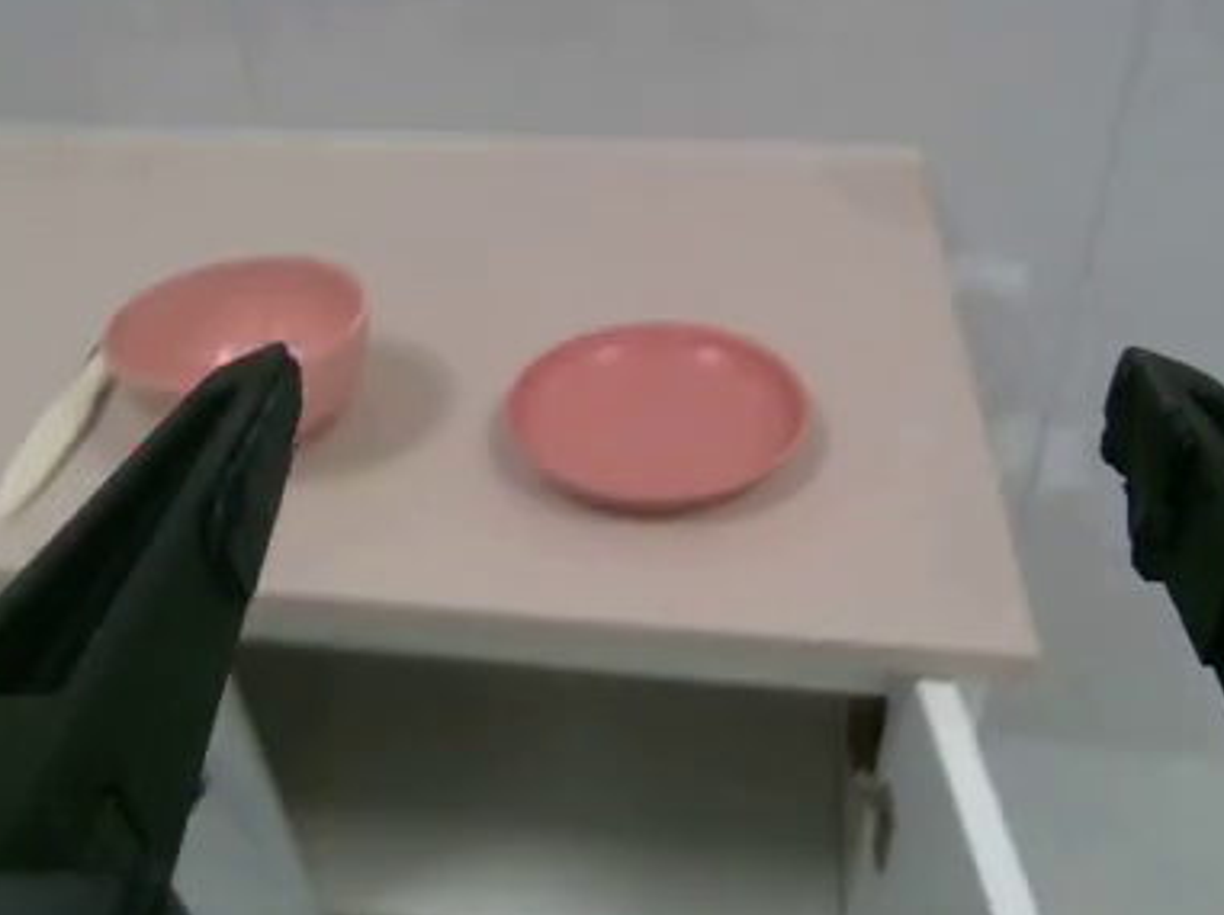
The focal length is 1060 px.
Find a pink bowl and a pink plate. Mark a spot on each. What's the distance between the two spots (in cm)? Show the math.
Pink bowl: at (239, 306), depth: about 63.4 cm
Pink plate: at (660, 409), depth: about 61.5 cm
Difference across the image: about 26.0 cm
Depth difference = 63.4 - 61.5 = 1.9 cm
Total distance = sqrt(difference across the image^2 + depth difference^2) = sqrt(26.0^2 + 1.9^2) = 26.1 cm
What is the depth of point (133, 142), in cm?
98.8
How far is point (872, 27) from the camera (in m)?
0.871
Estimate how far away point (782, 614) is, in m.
0.484
